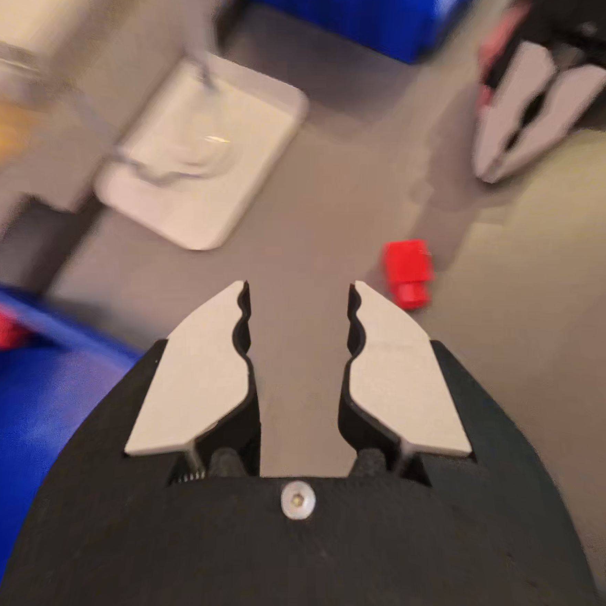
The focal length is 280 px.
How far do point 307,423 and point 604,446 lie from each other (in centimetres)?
23.8

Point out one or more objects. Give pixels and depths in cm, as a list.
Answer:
- blue bin (23,405): 28.5 cm
- grey table (309,244): 28.8 cm
- small red block (408,271): 23.8 cm

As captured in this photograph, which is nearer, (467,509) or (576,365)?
(467,509)

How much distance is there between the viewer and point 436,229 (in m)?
0.28

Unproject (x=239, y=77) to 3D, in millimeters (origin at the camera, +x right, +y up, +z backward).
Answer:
(-77, 271, -338)

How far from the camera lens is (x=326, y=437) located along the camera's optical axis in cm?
24.8

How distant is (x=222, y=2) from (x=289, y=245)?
1.169 feet

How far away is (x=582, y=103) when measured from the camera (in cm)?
21.6

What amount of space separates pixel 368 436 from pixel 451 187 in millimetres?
295

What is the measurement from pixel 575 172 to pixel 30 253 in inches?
23.21

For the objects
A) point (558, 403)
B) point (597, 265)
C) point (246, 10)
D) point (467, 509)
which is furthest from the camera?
point (246, 10)

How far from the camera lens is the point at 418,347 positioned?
88 mm

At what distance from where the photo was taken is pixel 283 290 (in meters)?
0.28

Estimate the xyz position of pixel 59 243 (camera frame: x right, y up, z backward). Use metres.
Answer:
(-0.284, 0.069, -0.323)

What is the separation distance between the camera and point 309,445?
24.8 cm

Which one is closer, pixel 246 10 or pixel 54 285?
pixel 54 285

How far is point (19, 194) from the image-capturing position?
13.56 inches

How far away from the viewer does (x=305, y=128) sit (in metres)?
0.32
